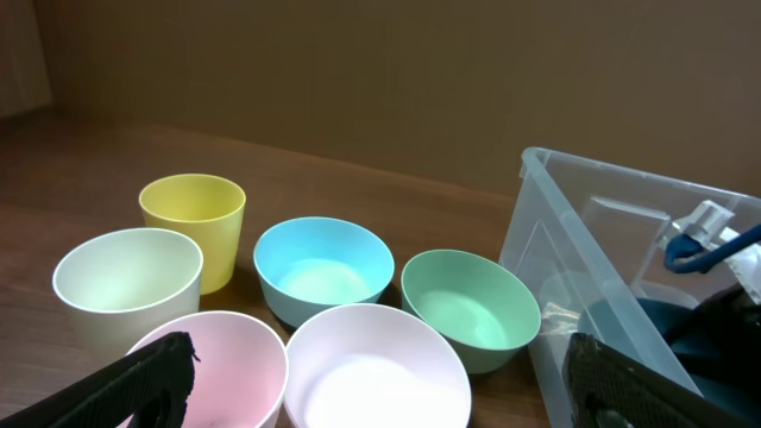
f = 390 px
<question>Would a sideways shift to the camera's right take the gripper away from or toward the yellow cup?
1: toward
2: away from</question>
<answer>2</answer>
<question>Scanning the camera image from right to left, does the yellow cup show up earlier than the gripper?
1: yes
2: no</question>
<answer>2</answer>
